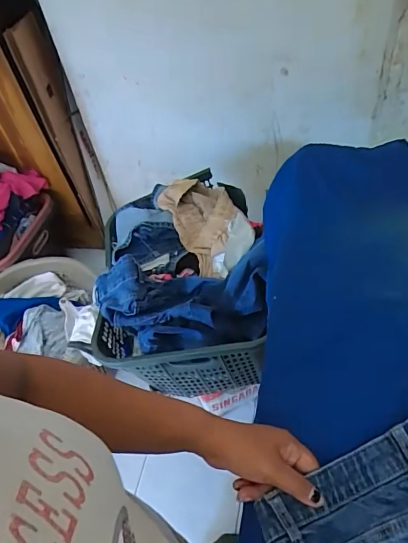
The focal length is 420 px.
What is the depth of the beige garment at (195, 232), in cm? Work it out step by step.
Endpoints: (165, 188), (218, 276)
Real size ≈ 27.4 cm
Size in the image = √((218 - 165)² + (276 - 188)²) = 103 px
Depth = focal length · real size / size in the image = 420 · 27.4 / 103 = 111.7 cm
